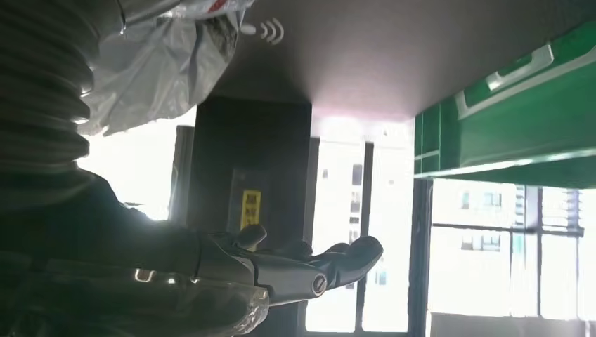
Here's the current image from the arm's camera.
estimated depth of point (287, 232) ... 41.2cm
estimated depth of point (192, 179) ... 40.8cm
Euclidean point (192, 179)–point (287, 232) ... 14.6cm
